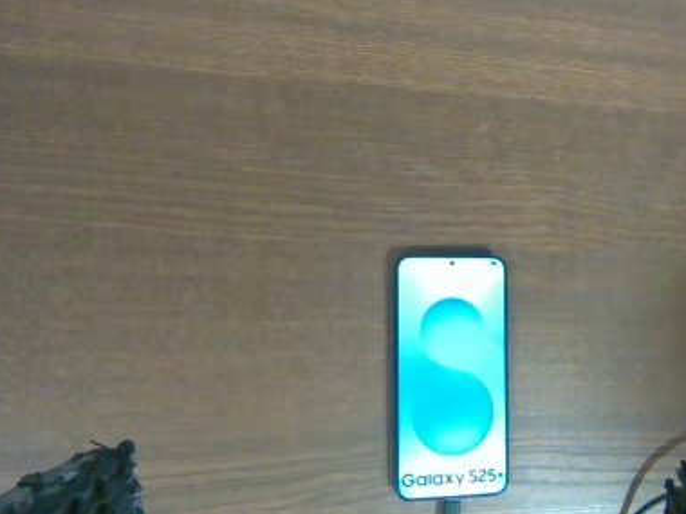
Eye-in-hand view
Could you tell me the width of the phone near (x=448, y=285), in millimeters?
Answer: It's about 75 mm across.
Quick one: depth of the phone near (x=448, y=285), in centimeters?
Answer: It's roughly 38.8 cm from the lens.
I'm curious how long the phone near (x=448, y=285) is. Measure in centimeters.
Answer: Approximately 15.7 cm.
